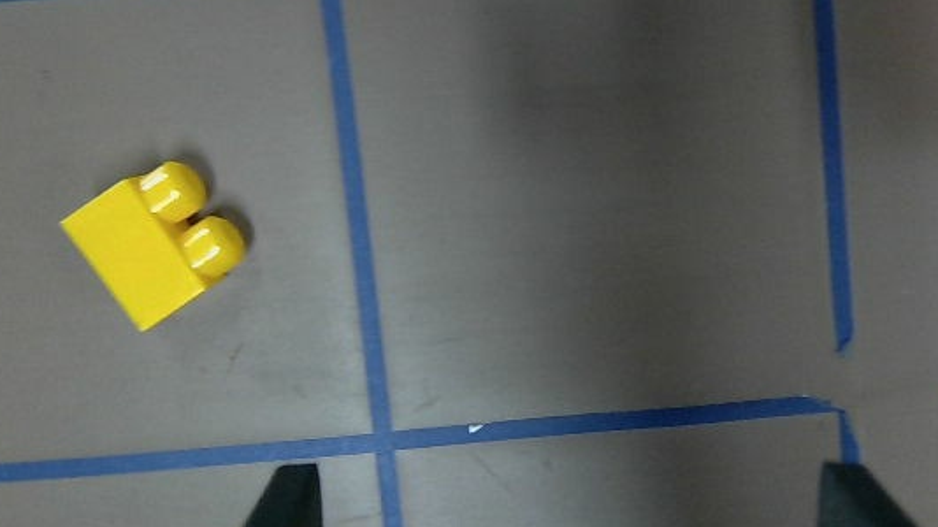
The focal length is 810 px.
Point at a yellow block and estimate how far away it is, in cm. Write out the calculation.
Pixel: (153, 245)
Endpoints: (117, 183), (200, 294)
Apparent size = √((200 − 117)² + (294 − 183)²) = 139 px
Physical size ≈ 6.3 cm
Depth = focal length × physical size / apparent size = 810 × 6.3 / 139 = 36.7 cm
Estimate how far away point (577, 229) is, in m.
0.412
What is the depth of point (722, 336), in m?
0.418
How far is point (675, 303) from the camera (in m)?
0.416
